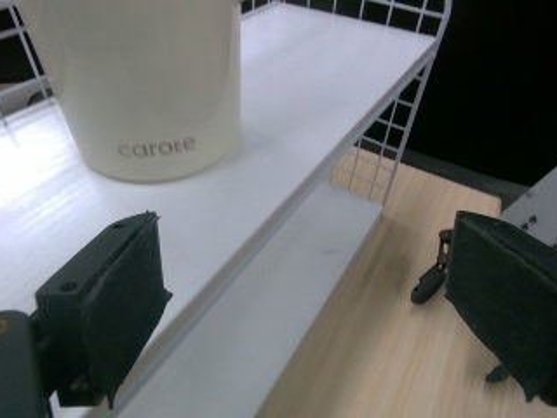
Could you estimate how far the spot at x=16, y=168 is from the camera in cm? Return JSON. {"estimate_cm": 16.7}
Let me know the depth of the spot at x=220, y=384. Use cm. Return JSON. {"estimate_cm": 28.3}
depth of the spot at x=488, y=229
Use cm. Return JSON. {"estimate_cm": 8.6}
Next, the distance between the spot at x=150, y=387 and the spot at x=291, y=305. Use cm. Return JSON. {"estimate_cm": 12.9}
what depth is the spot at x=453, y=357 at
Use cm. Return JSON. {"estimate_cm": 32.3}
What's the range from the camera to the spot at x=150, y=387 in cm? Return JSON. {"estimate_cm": 27.8}
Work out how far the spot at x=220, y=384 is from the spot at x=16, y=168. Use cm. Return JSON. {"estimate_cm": 20.4}
